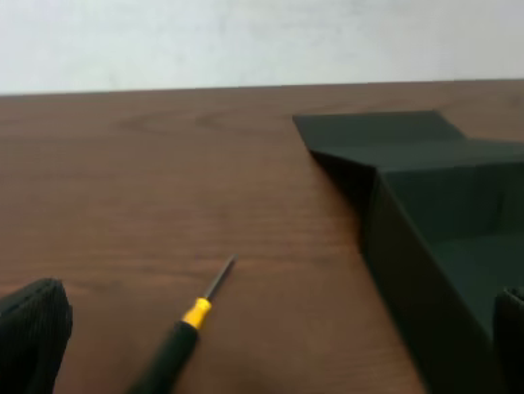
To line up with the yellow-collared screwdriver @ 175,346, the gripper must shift left.
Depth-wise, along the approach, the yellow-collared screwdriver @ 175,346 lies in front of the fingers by 0.108 m.
